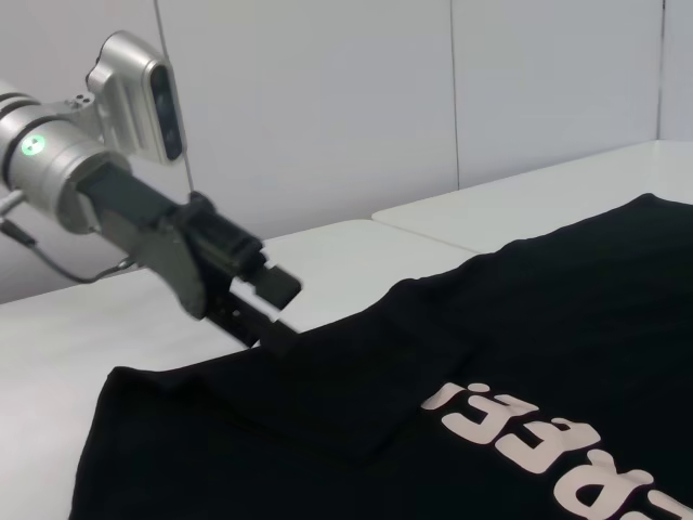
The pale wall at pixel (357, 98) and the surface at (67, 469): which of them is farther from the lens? the pale wall at pixel (357, 98)
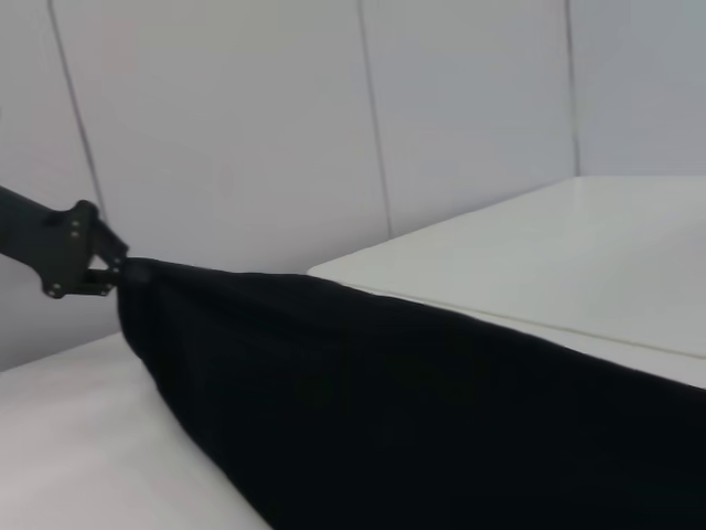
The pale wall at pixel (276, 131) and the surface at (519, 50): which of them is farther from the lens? the surface at (519, 50)
